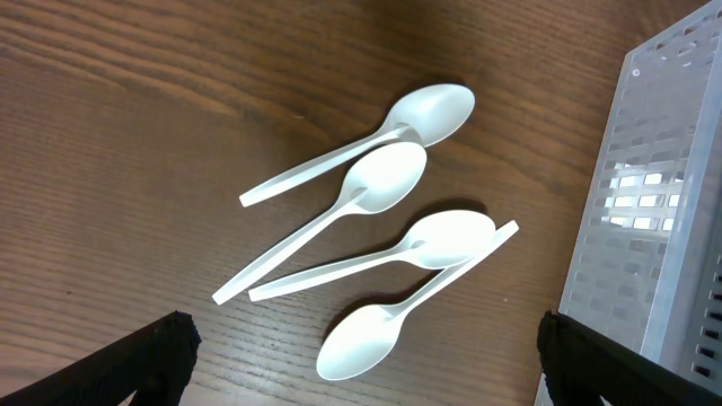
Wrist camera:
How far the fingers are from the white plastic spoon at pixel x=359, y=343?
Around 157mm, I'd say.
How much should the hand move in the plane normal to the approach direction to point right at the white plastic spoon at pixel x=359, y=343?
Go 2mm to the left and 117mm down.
